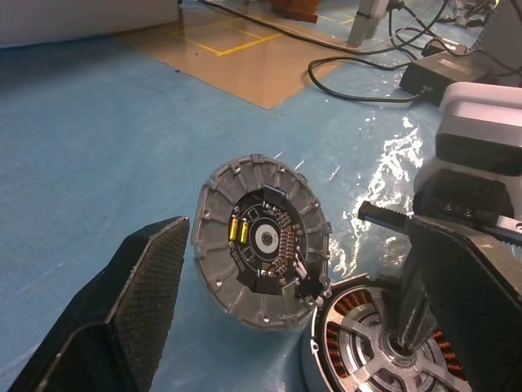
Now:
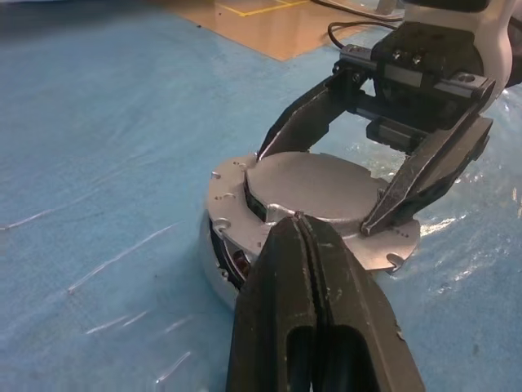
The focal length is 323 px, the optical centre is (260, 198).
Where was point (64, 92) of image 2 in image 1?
[40, 168]
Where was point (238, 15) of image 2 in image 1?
[215, 55]
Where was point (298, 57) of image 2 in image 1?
[283, 103]
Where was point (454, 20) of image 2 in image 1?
[494, 143]
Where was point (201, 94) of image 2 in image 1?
[192, 158]
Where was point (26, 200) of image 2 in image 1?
[15, 328]
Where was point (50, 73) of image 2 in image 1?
[20, 143]
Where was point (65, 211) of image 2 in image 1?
hidden
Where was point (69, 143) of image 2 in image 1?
[56, 239]
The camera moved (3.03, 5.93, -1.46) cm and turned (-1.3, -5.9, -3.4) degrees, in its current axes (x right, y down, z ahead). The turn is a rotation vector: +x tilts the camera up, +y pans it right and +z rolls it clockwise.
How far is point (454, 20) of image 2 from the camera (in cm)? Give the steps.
Match in image 1: (494, 143)
Lens distortion: small
Without the rotation = (494, 143) rotated by (1.3, 5.9, 3.4) degrees = (554, 147)
Disparity in y = 147 − 20 = 127 px
Pixels from centre = 147 − 198 = -51 px
Depth = (focal length × move down − pixels from centre × move ahead) / disparity = (323 × 5.93 − (-51) × (-1.46)) / 127 = (1915.39 − 74.46) / 127 = 1840.93 / 127 = 14.5 cm
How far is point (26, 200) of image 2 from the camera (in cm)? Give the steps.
Match in image 1: (15, 328)
Lens distortion: small
Without the rotation = (15, 328) rotated by (1.3, 5.9, 3.4) degrees = (59, 298)
Disparity in y = 298 − 200 = 98 px
Pixels from centre = 298 − 198 = 100 px
Depth = (focal length × move down − pixels from centre × move ahead) / disparity = (323 × 5.93 − 100 × (-1.46)) / 98 = (1915.39 − (-146)) / 98 = 2061.39 / 98 = 21.0 cm
